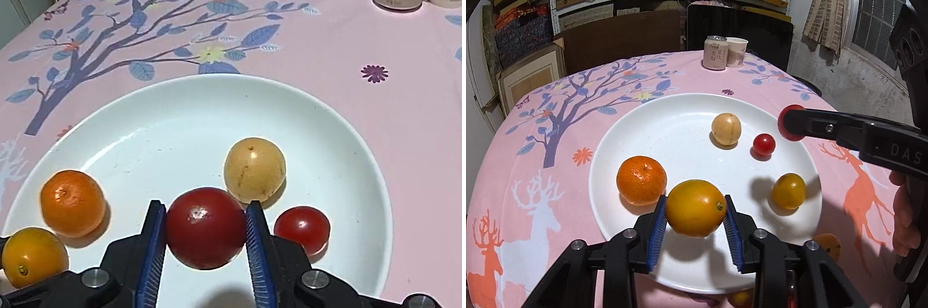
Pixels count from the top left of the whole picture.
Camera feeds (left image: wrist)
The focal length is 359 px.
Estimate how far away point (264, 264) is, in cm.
8.4
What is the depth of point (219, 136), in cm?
27.8
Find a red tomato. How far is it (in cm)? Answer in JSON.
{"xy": [205, 228], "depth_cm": 11.0}
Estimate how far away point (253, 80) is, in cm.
27.5
